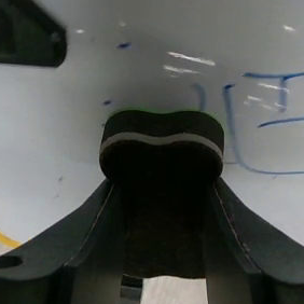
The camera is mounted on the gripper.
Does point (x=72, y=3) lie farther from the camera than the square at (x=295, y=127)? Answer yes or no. No
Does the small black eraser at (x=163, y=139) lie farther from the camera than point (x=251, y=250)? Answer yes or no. Yes
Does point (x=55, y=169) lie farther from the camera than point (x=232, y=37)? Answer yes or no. Yes
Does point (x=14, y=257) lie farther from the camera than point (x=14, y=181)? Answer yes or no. No
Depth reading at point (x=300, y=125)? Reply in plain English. Seen from the camera, point (x=300, y=125) lies at a depth of 13.6 cm.
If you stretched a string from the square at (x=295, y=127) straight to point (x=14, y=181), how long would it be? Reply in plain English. The estimated distance from point (x=14, y=181) to the square at (x=295, y=127) is 11.4 cm.
